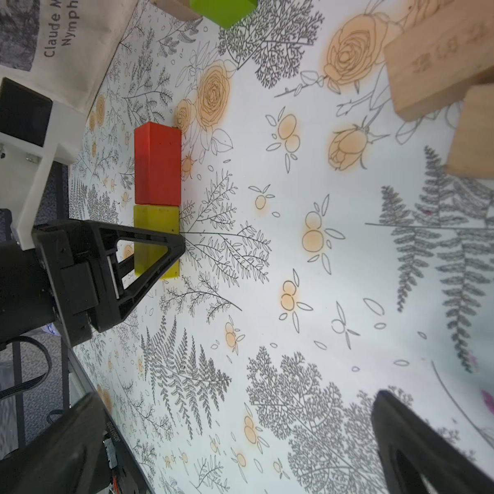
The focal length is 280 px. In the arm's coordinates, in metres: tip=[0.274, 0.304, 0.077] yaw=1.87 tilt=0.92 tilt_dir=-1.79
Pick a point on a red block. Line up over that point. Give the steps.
Red block: pixel (157, 139)
Where the gripper would land: (335, 352)
Error right in the image ≈ -0.141 m
Error up in the image ≈ 0.124 m
Image right, in the arm's axes = (cos(yaw), sin(yaw)) = (cos(1.87), sin(1.87)) = (-0.295, 0.956)
Image up, in the arm's axes = (-sin(yaw), cos(yaw)) = (-0.956, -0.295)
Move = error right * image right + error up * image up = -0.141 * (-0.295, 0.956) + 0.124 * (-0.956, -0.295) = (-0.077, -0.171) m
Target = tip + move = (0.274, 0.304) + (-0.077, -0.171) = (0.197, 0.133) m
Length of the move = sqrt((-0.077)^2 + (-0.171)^2) = 0.188 m
Lined up to begin with (within 0.02 m)? 0.188 >= 0.02, so no
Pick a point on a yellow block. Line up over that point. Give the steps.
Yellow block: pixel (159, 218)
Where the gripper would land: (335, 352)
Error right in the image ≈ -0.146 m
Error up in the image ≈ 0.066 m
Image right, in the arm's axes = (cos(yaw), sin(yaw)) = (cos(1.87), sin(1.87)) = (-0.295, 0.956)
Image up, in the arm's axes = (-sin(yaw), cos(yaw)) = (-0.956, -0.295)
Move = error right * image right + error up * image up = -0.146 * (-0.295, 0.956) + 0.066 * (-0.956, -0.295) = (-0.020, -0.159) m
Target = tip + move = (0.274, 0.304) + (-0.020, -0.159) = (0.254, 0.145) m
Length of the move = sqrt((-0.020)^2 + (-0.159)^2) = 0.160 m
Lined up to begin with (within 0.02 m)? 0.160 >= 0.02, so no
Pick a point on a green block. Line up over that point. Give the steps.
Green block: pixel (231, 16)
Where the gripper would land: (335, 352)
Error right in the image ≈ -0.069 m
Error up in the image ≈ 0.183 m
Image right, in the arm's axes = (cos(yaw), sin(yaw)) = (cos(1.87), sin(1.87)) = (-0.295, 0.956)
Image up, in the arm's axes = (-sin(yaw), cos(yaw)) = (-0.956, -0.295)
Move = error right * image right + error up * image up = -0.069 * (-0.295, 0.956) + 0.183 * (-0.956, -0.295) = (-0.155, -0.120) m
Target = tip + move = (0.274, 0.304) + (-0.155, -0.120) = (0.119, 0.184) m
Length of the move = sqrt((-0.155)^2 + (-0.120)^2) = 0.196 m
Lined up to begin with (within 0.02 m)? 0.196 >= 0.02, so no
